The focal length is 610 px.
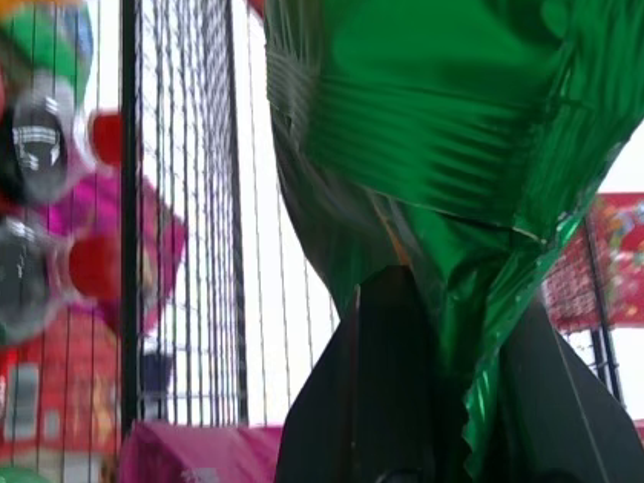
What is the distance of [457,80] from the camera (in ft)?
0.212

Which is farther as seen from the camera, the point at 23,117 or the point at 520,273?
the point at 23,117

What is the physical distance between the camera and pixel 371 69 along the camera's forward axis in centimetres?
6.9

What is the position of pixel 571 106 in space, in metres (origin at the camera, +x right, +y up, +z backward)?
(0.025, 0.014, -0.060)

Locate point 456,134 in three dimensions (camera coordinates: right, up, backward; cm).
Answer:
(1.5, 1.2, -6.5)

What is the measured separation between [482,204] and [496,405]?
0.021 meters

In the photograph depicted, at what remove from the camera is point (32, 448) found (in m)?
0.412

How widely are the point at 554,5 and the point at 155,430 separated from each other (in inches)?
4.83

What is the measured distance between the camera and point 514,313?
2.45 inches

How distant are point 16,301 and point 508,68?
27.2 cm

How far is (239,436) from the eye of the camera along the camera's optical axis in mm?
178

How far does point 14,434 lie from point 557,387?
0.417m

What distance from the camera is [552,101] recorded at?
60mm

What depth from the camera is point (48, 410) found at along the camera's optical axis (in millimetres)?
422

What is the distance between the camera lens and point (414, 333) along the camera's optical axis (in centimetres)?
6.6

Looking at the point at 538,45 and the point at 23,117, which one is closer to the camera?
the point at 538,45

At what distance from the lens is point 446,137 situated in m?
0.065

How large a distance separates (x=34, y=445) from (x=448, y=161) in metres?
0.427

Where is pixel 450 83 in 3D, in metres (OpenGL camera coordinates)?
(0.014, 0.017, -0.065)

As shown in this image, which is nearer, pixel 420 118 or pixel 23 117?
pixel 420 118
